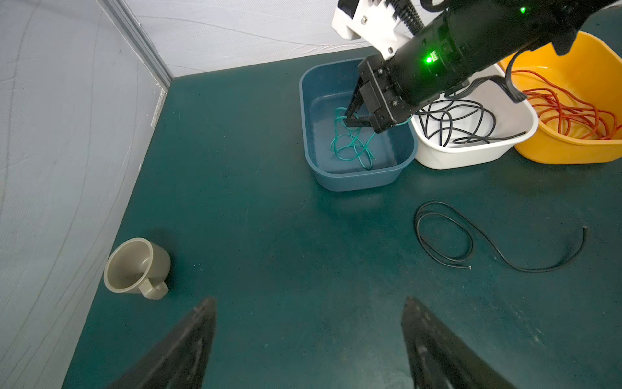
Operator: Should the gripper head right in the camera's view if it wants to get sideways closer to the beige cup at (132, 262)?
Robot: no
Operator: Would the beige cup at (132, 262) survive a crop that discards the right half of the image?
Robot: yes
